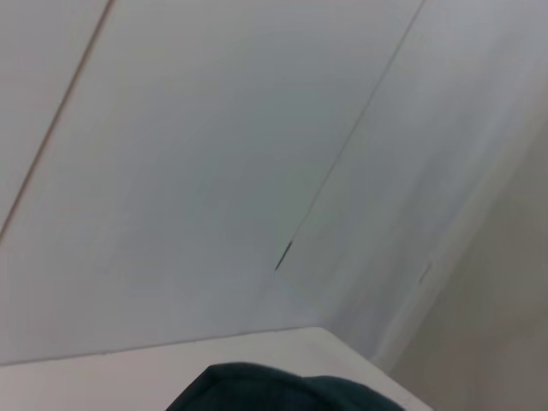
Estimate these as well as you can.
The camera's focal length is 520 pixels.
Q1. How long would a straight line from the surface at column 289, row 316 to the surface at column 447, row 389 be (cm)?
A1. approx 96.8 centimetres

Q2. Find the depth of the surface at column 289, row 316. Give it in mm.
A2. Maybe 751 millimetres.

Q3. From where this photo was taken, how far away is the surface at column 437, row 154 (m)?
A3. It's roughly 0.883 metres from the lens.

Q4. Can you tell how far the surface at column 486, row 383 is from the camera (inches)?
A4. Close to 57.6 inches.

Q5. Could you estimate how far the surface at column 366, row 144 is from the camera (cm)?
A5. 66.2 centimetres.

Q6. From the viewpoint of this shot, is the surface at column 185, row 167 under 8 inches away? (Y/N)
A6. N.

